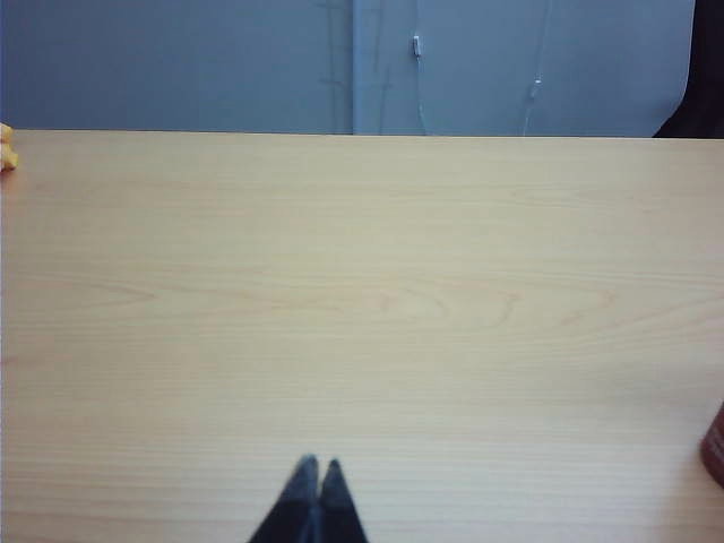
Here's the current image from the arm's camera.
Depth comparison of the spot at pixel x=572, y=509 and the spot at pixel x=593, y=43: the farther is the spot at pixel x=593, y=43.
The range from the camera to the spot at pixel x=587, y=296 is 1.3 ft.
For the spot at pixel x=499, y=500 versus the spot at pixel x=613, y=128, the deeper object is the spot at pixel x=613, y=128.
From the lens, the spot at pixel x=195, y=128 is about 6.4 ft away.
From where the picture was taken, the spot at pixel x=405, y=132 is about 6.7 ft away.
